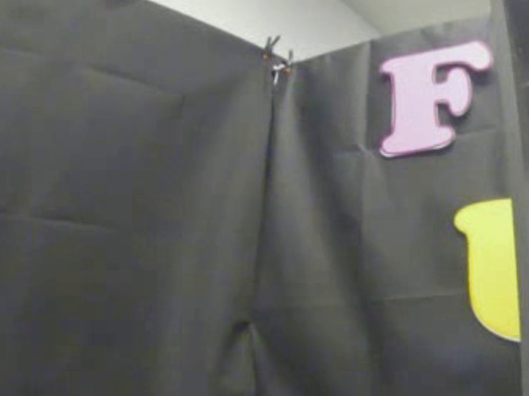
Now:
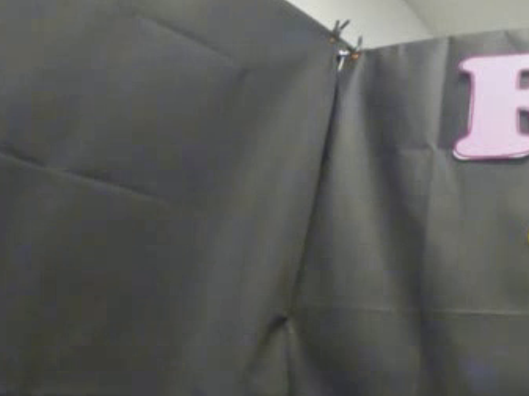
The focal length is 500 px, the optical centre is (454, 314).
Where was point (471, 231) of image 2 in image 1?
[402, 223]
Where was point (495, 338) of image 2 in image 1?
[432, 319]
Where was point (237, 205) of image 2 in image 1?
[189, 224]
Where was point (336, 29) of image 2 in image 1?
[268, 45]
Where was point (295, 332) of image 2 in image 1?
[257, 333]
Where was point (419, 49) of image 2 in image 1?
[344, 56]
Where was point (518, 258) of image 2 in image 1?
[446, 242]
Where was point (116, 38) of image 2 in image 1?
[58, 91]
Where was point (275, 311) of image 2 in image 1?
[237, 316]
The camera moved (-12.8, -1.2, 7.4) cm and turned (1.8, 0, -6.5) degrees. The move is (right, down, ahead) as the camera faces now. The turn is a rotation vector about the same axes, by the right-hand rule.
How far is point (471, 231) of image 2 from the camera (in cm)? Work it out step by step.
Match in image 1: (402, 223)
Lens distortion: too large to triangulate
Depth by eye ~ 102.6 cm
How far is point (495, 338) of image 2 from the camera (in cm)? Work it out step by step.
Match in image 1: (432, 319)
Lens distortion: small
With the camera's turn undone = (432, 319) rotated by (-1.8, 0, 6.5) degrees = (431, 332)
Parallax in x = 431 - 495 = -64 px
Pixels from centre = 431 - 454 = -23 px
Depth = (focal length * move right - pixels from centre * move ahead) / parallax = (500 * (-12.8) - (-23) * 7.4) / (-64) = (-6400 - (-170.2)) / (-64) = -6229.8 / (-64) = 97.3 cm
